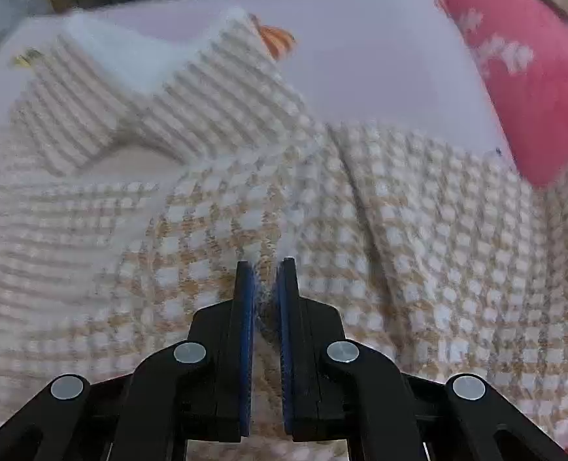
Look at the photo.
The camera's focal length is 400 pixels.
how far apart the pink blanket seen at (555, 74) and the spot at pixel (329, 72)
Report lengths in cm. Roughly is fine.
20
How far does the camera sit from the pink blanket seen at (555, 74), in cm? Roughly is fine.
26
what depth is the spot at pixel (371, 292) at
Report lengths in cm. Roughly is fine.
19
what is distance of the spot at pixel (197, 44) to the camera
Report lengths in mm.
279
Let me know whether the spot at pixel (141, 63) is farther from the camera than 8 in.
Yes.
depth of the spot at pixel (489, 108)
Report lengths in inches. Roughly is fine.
11
